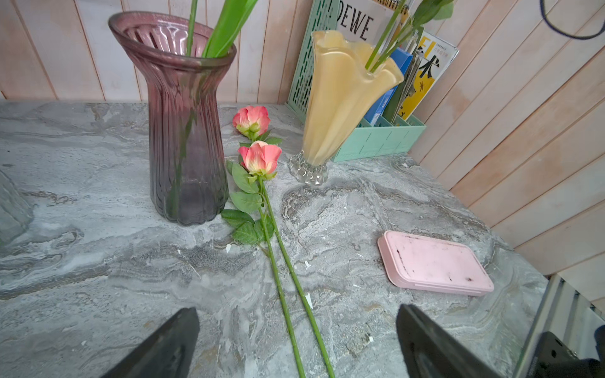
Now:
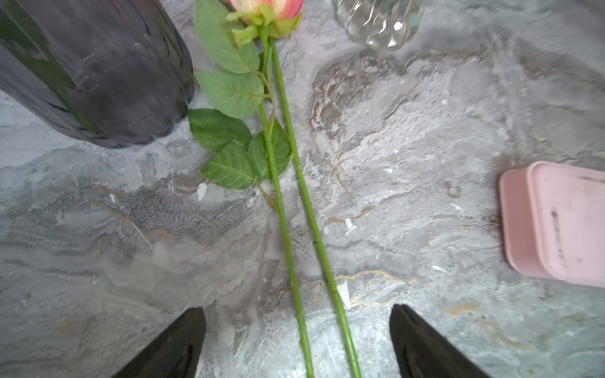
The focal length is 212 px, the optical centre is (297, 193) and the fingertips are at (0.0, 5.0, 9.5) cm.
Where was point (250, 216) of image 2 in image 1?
[255, 260]
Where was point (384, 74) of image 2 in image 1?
[315, 195]
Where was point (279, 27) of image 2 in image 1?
[267, 176]
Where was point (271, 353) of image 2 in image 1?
[271, 336]
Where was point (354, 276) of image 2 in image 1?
[312, 290]
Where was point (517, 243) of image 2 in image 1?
[389, 269]
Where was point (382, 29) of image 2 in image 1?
[311, 177]
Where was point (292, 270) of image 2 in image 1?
[279, 288]
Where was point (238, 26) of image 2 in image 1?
[250, 175]
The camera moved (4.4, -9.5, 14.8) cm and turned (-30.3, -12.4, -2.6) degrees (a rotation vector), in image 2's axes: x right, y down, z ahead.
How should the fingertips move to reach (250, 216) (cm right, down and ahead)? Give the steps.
Match in image 1: (255, 260)
Lens distortion: small, but non-square pixels can throw off triangulation
Depth ~ 16.3 cm
Right of the camera = (x - centre x) * depth / focal length = (250 - 297) * 16.3 / 212 = -3.6 cm
Down from the camera = (y - centre y) * depth / focal length = (216 - 193) * 16.3 / 212 = 1.8 cm
Offset = (right, down, depth) - fingertips = (-3.6, 1.8, 16.3) - (0.0, 5.0, 9.5) = (-3.6, -3.2, 6.8) cm
Would closing now pinch that exact spot? no
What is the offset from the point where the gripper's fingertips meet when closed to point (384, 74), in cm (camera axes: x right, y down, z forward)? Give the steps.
Match in image 1: (315, 195)
Lens distortion: small
With the camera's turn undone = (315, 195) rotated by (30.3, 12.4, 2.6) degrees = (374, 71)
Shift in x = 374 - 384 = -10 px
Pixels from centre = 374 - 297 = 77 px
Depth = (focal length * move right - pixels from centre * move ahead) / shift = (212 * 4.4 - 77 * 14.8) / (-10) = (932.8 - 1139.6) / (-10) = -206.8 / (-10) = 20.7 cm
Right of the camera ~ 8.5 cm
Down from the camera ~ -10.8 cm
Offset = (right, down, depth) - fingertips = (8.5, -10.8, 20.7) - (0.0, 5.0, 9.5) = (8.5, -15.8, 11.2) cm
Would closing now pinch that exact spot? no
